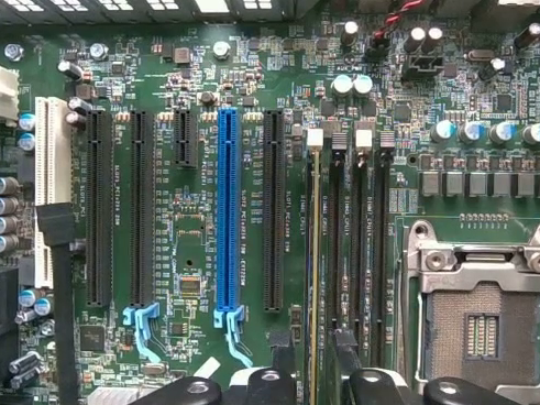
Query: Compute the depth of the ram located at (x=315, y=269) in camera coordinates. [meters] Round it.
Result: Estimated at 0.20 m.
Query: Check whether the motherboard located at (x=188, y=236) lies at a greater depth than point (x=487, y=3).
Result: Yes
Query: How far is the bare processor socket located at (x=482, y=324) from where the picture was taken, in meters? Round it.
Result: I'd estimate 0.19 m.
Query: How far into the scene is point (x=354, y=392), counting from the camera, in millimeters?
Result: Close to 100 mm.
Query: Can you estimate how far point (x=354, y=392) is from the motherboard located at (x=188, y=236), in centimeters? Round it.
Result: The distance is about 13 cm.
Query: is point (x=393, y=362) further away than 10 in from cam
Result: No
